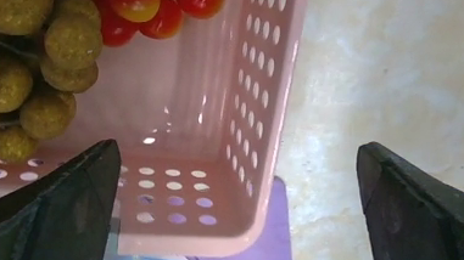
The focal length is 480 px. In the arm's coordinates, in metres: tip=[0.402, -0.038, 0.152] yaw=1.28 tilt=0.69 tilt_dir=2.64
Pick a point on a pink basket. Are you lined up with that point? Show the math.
Pink basket: at (190, 105)
Going straight down, the gripper lands at: (204, 82)
Error right in the image ~ -0.008 m
Error up in the image ~ -0.014 m
Image right, in the arm's axes = (cos(yaw), sin(yaw)) = (cos(1.28), sin(1.28)) = (0.287, 0.958)
Image up, in the arm's axes = (-sin(yaw), cos(yaw)) = (-0.958, 0.287)
Move = error right * image right + error up * image up = -0.008 * (0.287, 0.958) + (-0.014) * (-0.958, 0.287) = (0.011, -0.012) m
New position = tip + move = (0.402, -0.038) + (0.011, -0.012) = (0.413, -0.050) m
Length of the move = sqrt(0.011**2 + (-0.012)**2) = 0.016 m
Lined up (within 0.02 m)? 0.016 < 0.02, so yes
